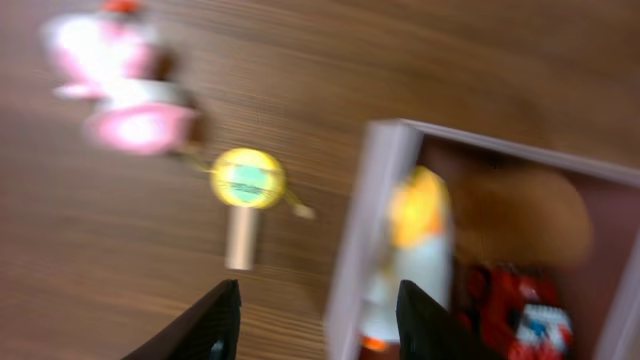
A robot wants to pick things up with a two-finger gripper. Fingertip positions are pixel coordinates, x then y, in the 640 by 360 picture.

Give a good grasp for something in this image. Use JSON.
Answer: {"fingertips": [[224, 219], [264, 228]]}

